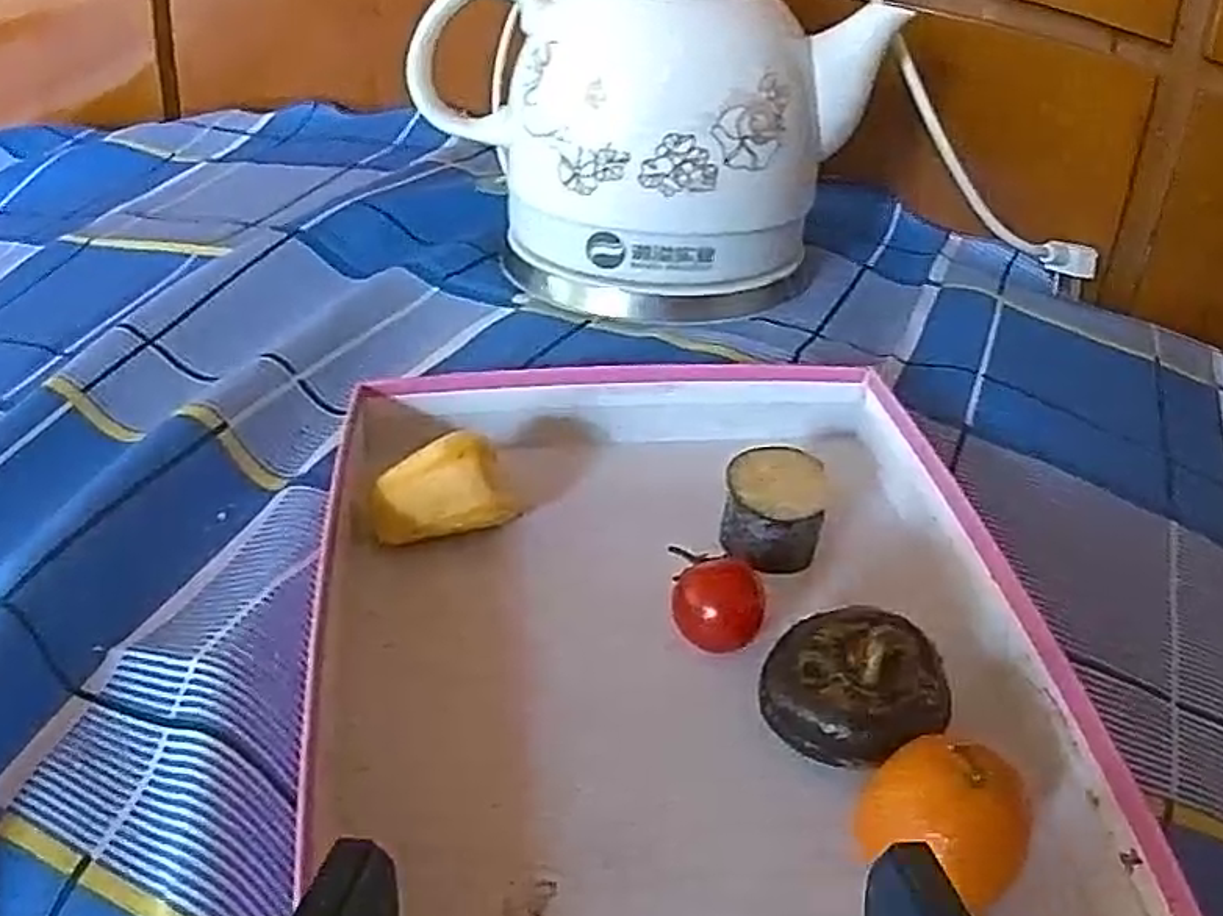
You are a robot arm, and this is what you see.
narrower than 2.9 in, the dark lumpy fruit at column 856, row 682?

yep

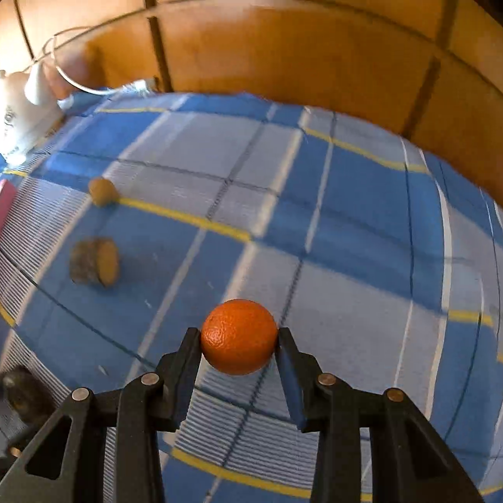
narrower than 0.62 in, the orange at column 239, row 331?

nope

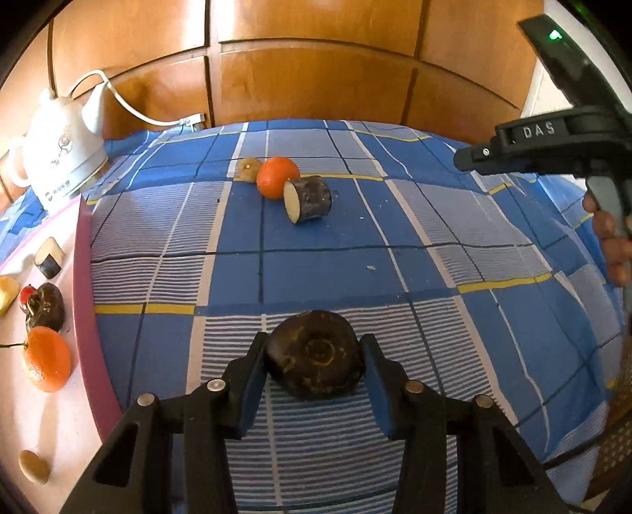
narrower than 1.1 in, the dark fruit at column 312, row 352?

nope

